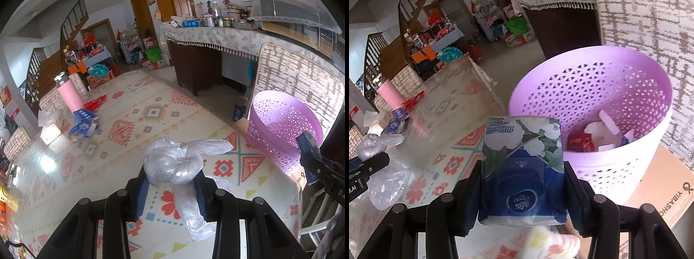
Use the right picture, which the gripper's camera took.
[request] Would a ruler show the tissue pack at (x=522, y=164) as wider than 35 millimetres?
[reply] Yep
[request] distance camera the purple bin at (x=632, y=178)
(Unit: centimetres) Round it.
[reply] Roughly 17 centimetres
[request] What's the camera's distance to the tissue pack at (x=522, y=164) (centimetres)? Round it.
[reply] Roughly 10 centimetres
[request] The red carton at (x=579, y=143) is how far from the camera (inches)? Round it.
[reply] Roughly 13 inches
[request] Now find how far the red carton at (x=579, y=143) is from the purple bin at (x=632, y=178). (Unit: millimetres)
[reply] Roughly 158 millimetres
